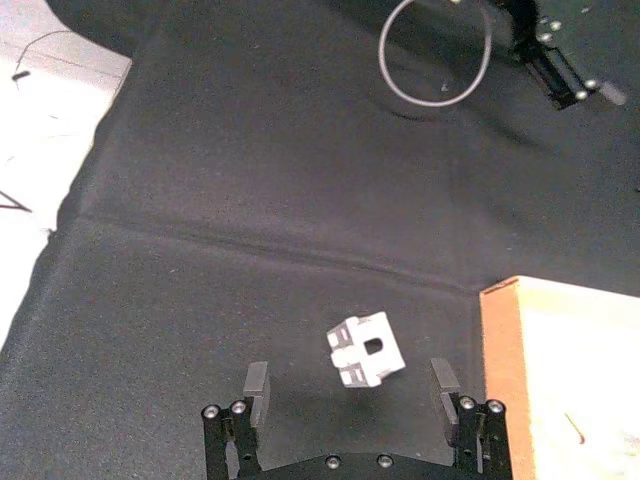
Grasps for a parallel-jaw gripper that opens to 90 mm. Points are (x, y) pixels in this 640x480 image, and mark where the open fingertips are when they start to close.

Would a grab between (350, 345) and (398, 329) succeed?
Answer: No

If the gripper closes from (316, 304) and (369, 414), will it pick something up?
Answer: Yes

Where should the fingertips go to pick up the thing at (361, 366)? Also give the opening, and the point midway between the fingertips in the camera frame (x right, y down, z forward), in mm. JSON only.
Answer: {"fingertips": [[318, 296], [368, 424]], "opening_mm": 76, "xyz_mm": [13, 67, 225]}

